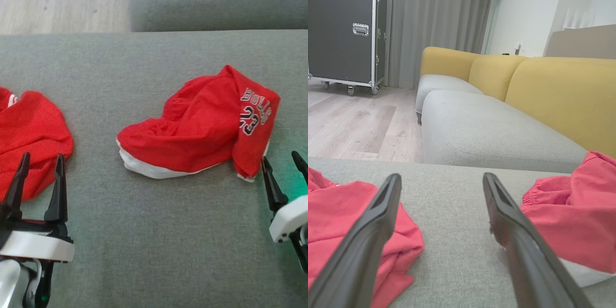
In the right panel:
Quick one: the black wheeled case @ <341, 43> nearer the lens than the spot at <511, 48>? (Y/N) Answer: Y
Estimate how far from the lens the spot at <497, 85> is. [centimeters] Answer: 176.0 centimeters or so.
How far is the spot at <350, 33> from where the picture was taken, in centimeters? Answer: Somewhere near 202.0 centimeters.
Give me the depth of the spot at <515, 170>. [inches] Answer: About 17.6 inches.
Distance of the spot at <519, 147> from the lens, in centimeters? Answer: Approximately 66.0 centimeters.
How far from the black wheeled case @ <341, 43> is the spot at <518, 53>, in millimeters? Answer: Just about 1788 millimeters.
